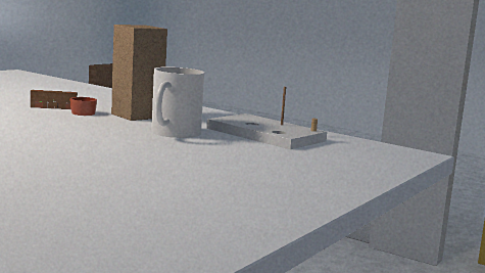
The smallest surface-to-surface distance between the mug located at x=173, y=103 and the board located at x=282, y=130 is 2.6 cm.
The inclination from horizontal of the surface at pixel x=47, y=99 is 90°.
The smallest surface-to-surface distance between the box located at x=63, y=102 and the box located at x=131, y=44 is 6.5 cm.
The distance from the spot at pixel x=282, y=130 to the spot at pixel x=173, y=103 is 18.1 cm.
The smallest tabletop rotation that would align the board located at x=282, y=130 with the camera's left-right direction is 40°.
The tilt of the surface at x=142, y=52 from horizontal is 90°.
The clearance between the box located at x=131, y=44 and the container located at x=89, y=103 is 2.4 cm.
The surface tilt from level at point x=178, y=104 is 90°.
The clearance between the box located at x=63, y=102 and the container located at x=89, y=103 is 1.1 cm.
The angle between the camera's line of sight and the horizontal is 12°.
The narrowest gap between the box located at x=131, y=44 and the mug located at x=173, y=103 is 6.3 cm.
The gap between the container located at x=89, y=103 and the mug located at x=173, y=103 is 13.3 cm.
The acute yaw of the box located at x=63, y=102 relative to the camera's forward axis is 82°.
